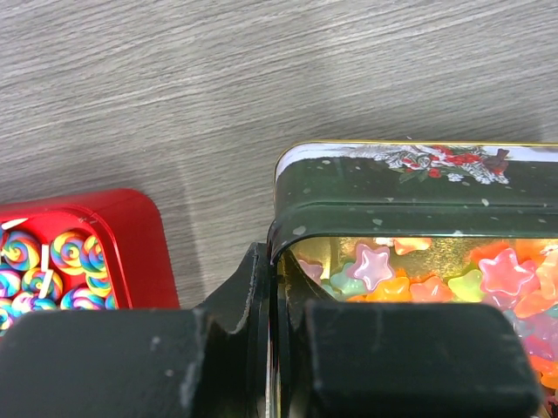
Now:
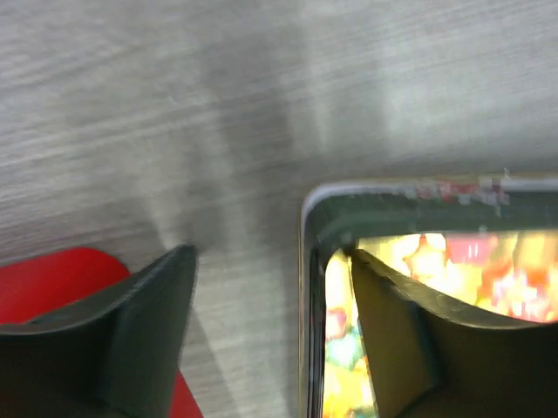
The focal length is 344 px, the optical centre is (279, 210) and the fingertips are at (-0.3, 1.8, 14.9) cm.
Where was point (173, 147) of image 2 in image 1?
[159, 113]
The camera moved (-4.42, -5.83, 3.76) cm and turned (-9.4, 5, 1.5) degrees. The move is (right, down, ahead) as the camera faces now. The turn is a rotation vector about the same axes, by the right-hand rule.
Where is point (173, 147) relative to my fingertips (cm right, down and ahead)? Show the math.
Match in image 1: (159, 113)
Lens distortion: small
With the camera's turn undone = (159, 113) rotated by (9.4, -5, -1.5) degrees = (111, 47)
Shift in y = 47 - 147 = -100 px
Pixels from centre = 47 - 210 = -163 px
Depth = (focal length * move down - pixels from centre * move ahead) / shift = (344 * (-5.83) - (-163) * 3.76) / (-100) = (-2005.52 - (-612.88)) / (-100) = -1392.64 / (-100) = 13.9 cm
Right of the camera = (x - centre x) * depth / focal length = (173 - 279) * 13.9 / 344 = -4.3 cm
Down from the camera = (y - centre y) * depth / focal length = (147 - 210) * 13.9 / 344 = -2.5 cm
From the fingertips = (right, down, depth) - fingertips = (-4.3, -2.5, 13.9) - (-0.3, 1.8, 14.9) = (-4.0, -4.3, -1.0) cm
Between the fingers? no
